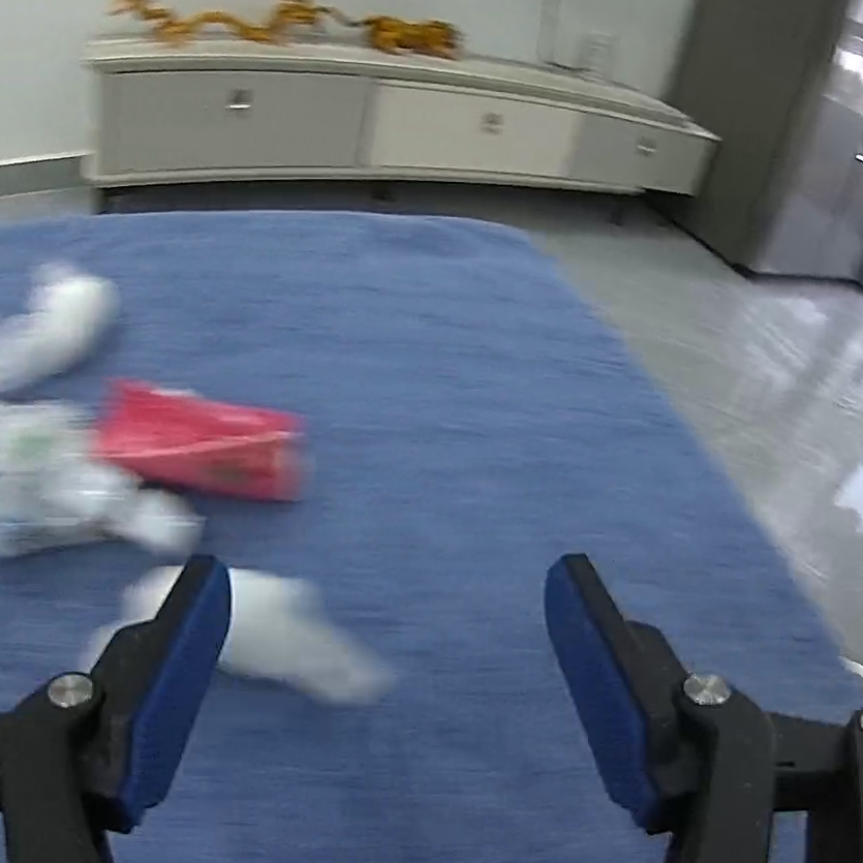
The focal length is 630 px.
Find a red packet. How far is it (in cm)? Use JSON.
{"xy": [202, 447], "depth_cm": 21.3}
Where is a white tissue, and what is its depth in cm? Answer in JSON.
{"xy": [294, 632], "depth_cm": 17.7}
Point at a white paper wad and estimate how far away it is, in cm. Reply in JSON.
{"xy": [56, 332], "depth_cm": 25.5}
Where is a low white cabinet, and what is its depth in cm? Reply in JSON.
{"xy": [378, 125], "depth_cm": 138.7}
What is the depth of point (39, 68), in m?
1.205
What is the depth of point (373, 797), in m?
0.160
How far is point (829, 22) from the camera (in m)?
1.246
